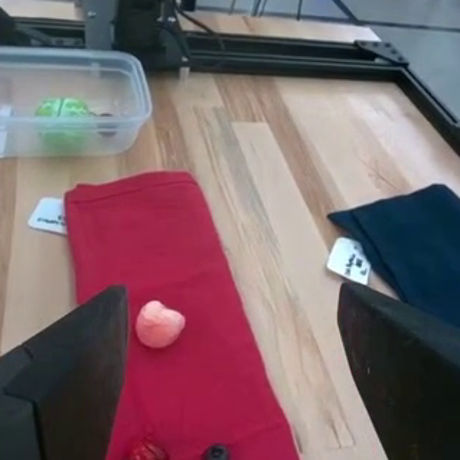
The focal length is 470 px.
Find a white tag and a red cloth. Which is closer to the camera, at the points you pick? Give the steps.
White tag: pixel (348, 261), depth: about 40.1 cm
Red cloth: pixel (196, 404), depth: about 29.0 cm
Compare the depths: 29.0 < 40.1
Closer to the camera: red cloth
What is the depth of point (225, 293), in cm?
35.0
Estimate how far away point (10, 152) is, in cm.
42.2
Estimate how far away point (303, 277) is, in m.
0.384
